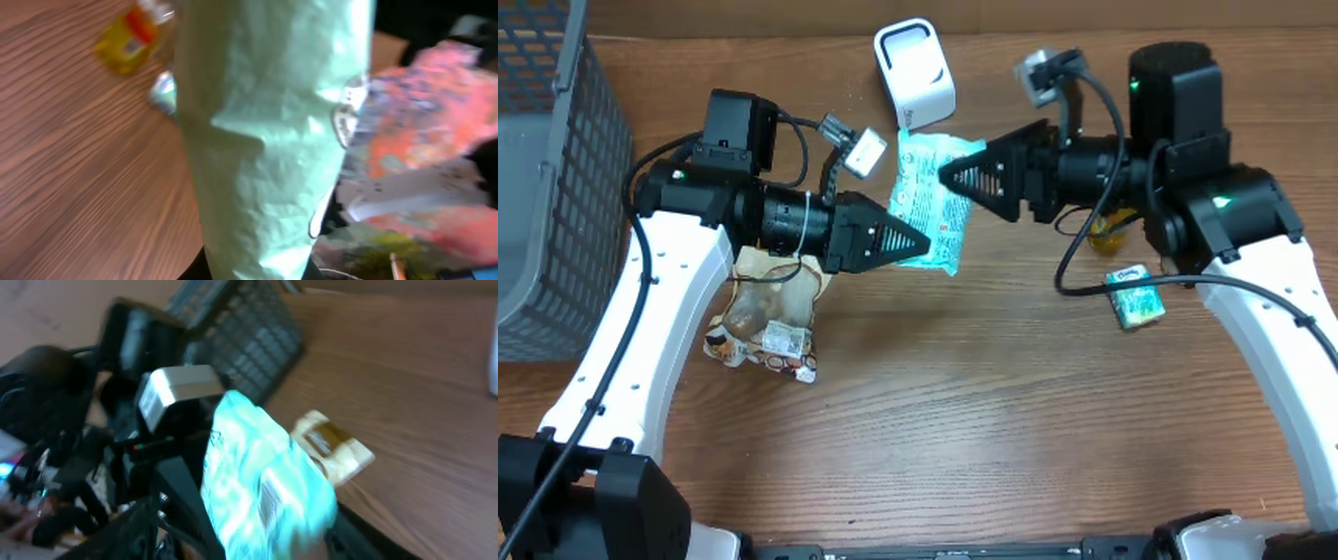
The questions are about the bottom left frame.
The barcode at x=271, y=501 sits 1.0 cm from the gripper's fingertips.
